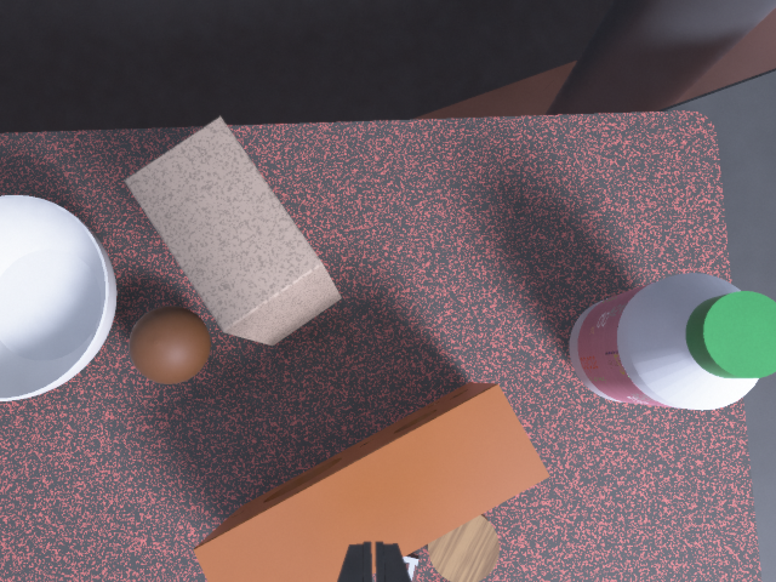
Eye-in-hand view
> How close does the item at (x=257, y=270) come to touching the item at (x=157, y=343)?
~0.020 m
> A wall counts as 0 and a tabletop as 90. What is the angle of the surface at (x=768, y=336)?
~90°
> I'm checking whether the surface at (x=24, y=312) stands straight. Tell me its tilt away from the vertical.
~90°
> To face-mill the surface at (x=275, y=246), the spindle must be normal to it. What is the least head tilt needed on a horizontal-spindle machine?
~90°
